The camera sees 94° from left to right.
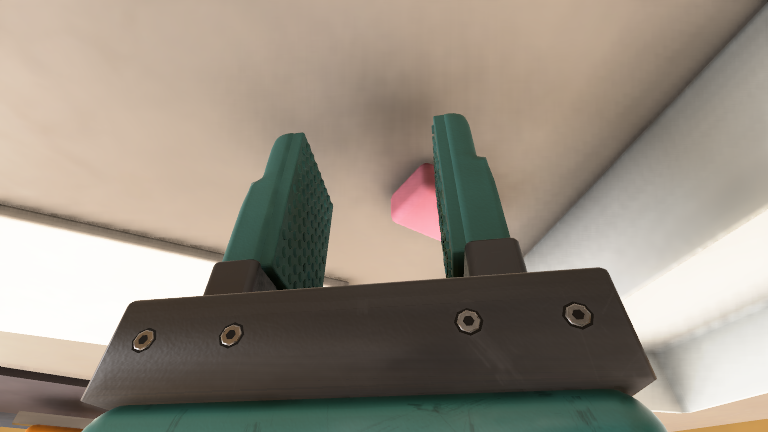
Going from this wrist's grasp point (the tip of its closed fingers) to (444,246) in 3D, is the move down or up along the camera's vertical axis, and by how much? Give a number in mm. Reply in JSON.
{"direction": "down", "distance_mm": 27}

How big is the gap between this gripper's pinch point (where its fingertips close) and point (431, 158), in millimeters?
40

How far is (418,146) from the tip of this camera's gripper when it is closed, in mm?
33

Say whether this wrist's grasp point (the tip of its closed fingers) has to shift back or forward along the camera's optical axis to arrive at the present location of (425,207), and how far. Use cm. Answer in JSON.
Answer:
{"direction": "forward", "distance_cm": 2.9}

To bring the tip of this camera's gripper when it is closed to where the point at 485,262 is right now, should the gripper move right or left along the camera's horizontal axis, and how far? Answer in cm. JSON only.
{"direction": "right", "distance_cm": 2.4}

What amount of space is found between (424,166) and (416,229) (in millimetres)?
31

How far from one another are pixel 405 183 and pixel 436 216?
2.1 cm

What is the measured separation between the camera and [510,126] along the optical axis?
148 mm

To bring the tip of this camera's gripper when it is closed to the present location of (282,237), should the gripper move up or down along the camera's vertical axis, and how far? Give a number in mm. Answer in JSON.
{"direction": "down", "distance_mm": 23}

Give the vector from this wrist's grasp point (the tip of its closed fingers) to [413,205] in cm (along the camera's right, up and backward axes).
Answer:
(1.6, -1.3, -2.8)

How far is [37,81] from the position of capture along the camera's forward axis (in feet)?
0.437

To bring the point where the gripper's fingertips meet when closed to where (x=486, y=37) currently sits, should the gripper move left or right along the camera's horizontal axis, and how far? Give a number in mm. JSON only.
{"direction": "right", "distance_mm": 37}

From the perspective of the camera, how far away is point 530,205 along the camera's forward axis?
0.185m

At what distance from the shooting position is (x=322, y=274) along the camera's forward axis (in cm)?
12.4

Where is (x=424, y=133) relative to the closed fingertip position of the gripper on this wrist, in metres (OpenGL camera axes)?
(0.020, 0.017, -0.021)

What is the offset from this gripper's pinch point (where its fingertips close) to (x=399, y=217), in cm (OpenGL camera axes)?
(1.0, -1.9, -3.5)

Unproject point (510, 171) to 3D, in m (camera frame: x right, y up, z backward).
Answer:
(0.059, 0.021, -0.167)

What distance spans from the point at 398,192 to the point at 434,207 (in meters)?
0.020

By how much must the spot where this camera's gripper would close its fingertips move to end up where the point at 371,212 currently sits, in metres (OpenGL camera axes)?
(-0.004, -0.016, -0.059)

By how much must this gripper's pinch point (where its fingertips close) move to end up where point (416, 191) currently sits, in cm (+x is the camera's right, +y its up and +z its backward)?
(1.7, -0.7, -2.5)
